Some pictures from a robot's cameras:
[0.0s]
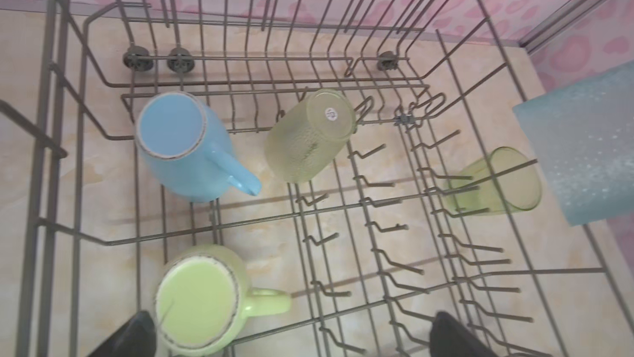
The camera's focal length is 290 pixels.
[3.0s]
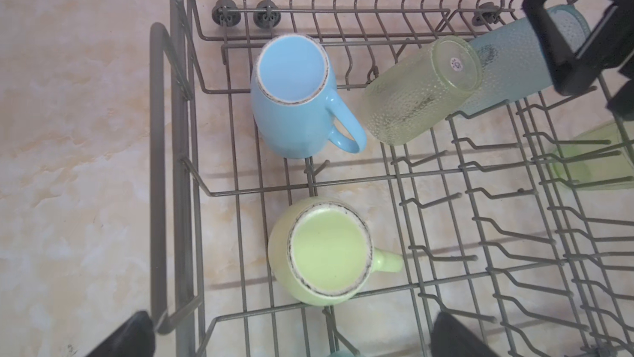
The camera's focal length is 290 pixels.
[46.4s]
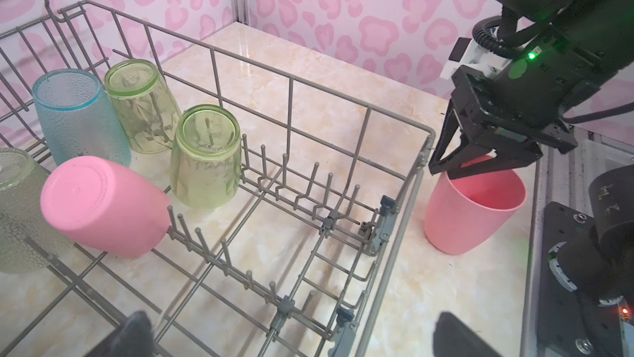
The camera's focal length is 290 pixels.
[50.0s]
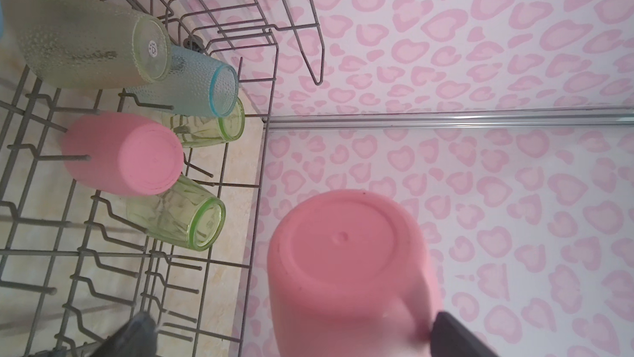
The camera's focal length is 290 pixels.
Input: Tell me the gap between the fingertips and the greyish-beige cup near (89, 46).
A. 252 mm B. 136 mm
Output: A
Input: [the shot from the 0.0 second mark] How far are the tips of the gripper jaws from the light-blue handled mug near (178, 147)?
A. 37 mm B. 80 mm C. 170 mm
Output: C
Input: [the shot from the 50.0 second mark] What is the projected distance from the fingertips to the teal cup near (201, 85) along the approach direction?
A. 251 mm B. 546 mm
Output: A
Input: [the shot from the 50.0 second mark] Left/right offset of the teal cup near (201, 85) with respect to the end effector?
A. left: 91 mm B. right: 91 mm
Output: A
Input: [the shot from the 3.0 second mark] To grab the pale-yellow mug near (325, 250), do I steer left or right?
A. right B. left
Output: A
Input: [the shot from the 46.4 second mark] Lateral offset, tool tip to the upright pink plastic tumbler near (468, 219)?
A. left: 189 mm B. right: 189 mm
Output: B
